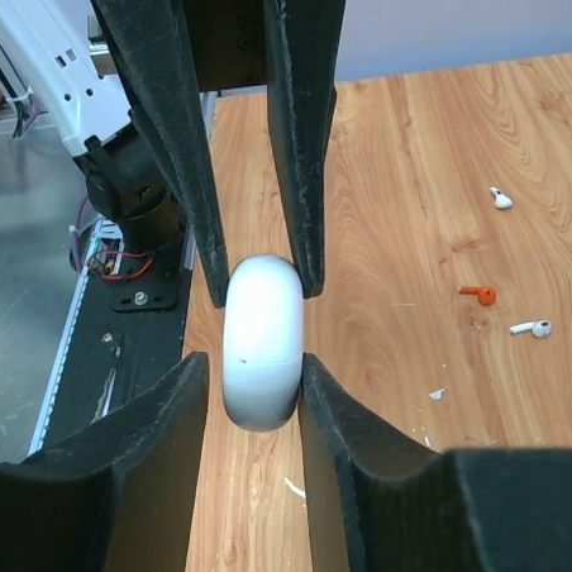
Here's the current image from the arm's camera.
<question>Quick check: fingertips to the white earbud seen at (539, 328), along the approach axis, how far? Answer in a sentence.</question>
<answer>The axial distance from the jaws to the white earbud seen at (539, 328) is 17.2 cm.</answer>
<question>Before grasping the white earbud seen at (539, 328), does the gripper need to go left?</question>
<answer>nope</answer>
